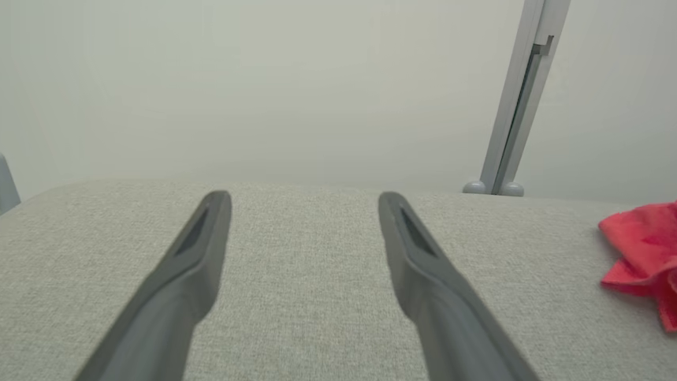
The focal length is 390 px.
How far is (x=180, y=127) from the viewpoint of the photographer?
2.370 ft

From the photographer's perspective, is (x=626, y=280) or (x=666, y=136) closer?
(x=626, y=280)

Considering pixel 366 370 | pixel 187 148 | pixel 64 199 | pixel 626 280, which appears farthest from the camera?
pixel 187 148

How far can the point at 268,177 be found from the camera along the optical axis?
765 mm

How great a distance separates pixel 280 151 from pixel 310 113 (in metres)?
0.097

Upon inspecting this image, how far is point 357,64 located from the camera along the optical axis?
2.139 ft

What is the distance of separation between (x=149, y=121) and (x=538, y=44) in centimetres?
70.0

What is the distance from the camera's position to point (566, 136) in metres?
0.706

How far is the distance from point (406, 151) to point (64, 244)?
1.822ft

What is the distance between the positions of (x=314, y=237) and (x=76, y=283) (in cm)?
18.7

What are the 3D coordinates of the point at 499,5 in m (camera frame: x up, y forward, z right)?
(0.288, 0.602, 0.251)

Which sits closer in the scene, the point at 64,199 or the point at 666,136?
the point at 64,199

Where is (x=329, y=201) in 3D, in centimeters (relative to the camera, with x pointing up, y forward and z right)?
(-1.1, 40.6, -0.8)

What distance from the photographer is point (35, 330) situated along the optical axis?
238 mm

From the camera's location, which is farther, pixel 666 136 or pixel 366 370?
pixel 666 136

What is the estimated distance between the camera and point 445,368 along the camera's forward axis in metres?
0.066

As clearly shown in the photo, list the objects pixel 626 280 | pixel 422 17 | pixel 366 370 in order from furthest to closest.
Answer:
pixel 422 17 → pixel 626 280 → pixel 366 370

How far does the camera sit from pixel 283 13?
617mm

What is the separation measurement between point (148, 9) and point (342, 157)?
0.423 metres

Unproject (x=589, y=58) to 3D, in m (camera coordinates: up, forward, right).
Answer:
(0.215, 0.638, 0.409)

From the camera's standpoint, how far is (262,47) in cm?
64.5

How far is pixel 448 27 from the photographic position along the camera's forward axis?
2.030ft

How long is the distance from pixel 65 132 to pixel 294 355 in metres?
0.762
